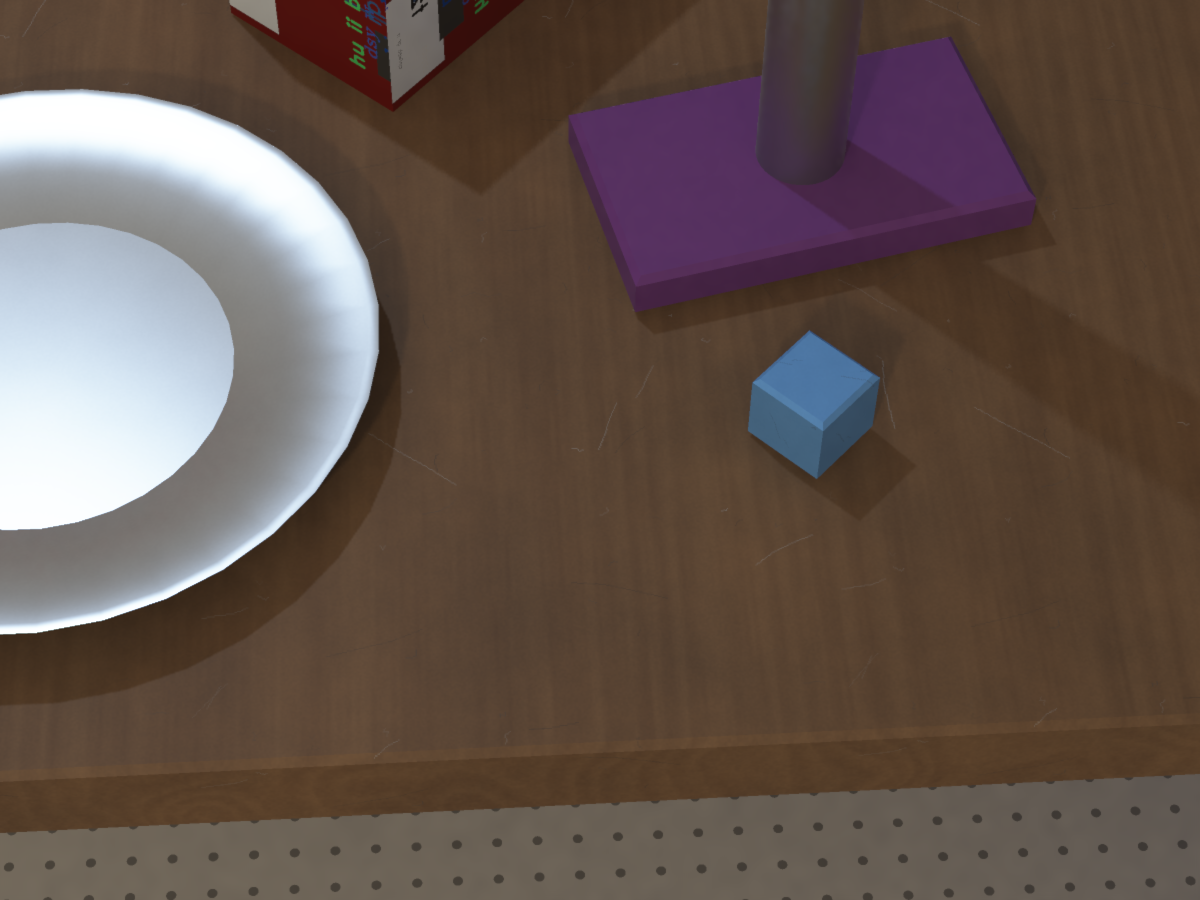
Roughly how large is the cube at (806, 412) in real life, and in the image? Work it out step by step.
Physical size ~ 3.1 cm
Edges: (779, 451), (846, 355)
Size in pixels = sqrt((846 - 779)**2 + (451 - 355)**2) = 117 px
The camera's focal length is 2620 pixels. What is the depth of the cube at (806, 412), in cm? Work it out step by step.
Depth = focal length * physical size / size in pixels = 2620 * 3.1 / 117 = 69.4 cm
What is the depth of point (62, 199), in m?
0.75
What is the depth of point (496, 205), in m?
0.76
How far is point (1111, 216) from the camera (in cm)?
75.9
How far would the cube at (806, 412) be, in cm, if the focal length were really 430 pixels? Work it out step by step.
Depth = focal length * physical size / size in pixels = 430 * 3.1 / 117 = 11.4 cm
